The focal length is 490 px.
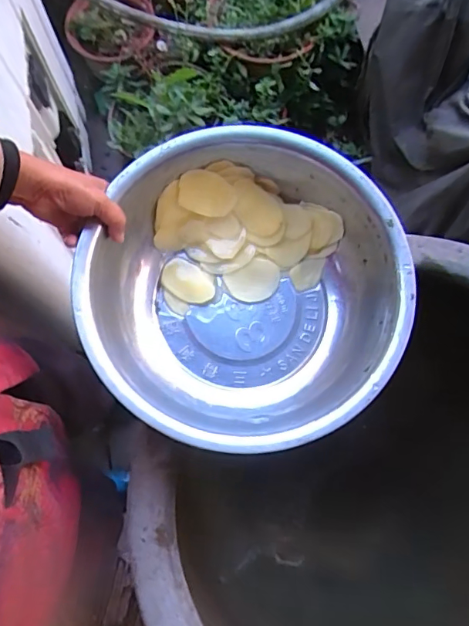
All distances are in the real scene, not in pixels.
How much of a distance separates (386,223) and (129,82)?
41.65 inches

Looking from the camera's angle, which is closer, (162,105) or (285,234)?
(285,234)

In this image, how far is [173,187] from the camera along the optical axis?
571 mm

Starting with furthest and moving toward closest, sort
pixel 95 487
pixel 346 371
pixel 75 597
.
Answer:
pixel 95 487 → pixel 75 597 → pixel 346 371

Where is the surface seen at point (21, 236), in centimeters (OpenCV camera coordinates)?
(-31.7, -11.4, 74.2)

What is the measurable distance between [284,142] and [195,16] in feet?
3.161

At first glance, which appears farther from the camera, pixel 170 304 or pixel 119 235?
pixel 170 304

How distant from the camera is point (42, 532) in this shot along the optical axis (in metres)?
0.445

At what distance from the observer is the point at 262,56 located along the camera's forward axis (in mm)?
1233

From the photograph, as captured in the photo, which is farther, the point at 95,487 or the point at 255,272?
the point at 95,487

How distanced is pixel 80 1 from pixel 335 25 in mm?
672

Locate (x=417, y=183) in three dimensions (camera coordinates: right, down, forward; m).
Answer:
(0.366, -0.259, 0.996)

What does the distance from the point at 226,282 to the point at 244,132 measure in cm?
17.4

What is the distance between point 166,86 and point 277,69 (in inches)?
10.96

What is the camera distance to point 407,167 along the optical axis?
1.039 metres

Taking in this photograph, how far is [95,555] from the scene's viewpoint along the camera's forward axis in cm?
103.4

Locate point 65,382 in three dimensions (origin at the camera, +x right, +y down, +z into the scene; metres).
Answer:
(-0.265, 0.109, 0.774)

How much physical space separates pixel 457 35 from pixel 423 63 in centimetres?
9.3

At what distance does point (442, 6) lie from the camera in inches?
35.24

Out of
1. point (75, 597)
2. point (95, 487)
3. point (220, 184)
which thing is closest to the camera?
point (220, 184)

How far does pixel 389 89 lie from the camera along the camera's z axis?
1.131 m

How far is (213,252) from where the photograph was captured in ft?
1.999

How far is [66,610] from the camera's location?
98.2 centimetres
